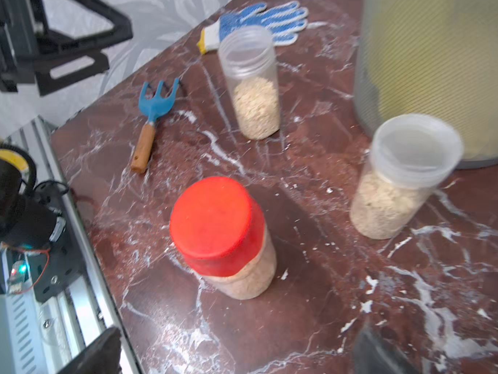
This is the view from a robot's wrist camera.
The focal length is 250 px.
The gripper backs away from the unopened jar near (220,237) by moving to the right.
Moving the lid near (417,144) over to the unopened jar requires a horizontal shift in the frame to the left.
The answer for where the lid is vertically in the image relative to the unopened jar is up.
